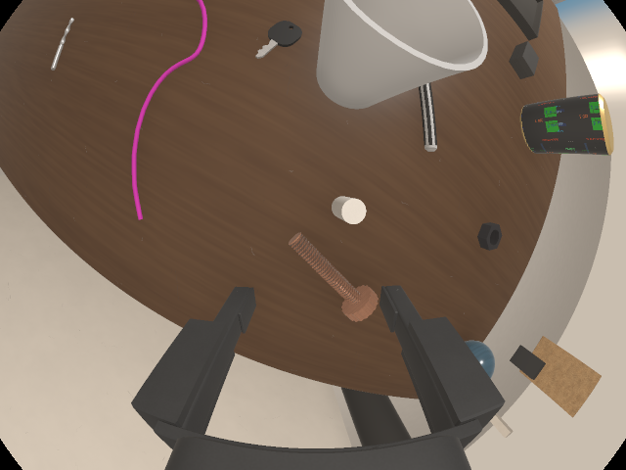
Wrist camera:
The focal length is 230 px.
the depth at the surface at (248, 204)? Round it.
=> 16 cm
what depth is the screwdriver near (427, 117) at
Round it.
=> 16 cm
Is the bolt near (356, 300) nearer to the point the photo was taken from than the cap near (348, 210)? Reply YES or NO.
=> NO
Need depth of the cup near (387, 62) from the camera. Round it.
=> 7 cm
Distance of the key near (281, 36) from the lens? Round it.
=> 13 cm
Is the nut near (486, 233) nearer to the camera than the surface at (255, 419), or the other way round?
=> the nut near (486, 233)
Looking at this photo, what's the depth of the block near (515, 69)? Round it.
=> 16 cm
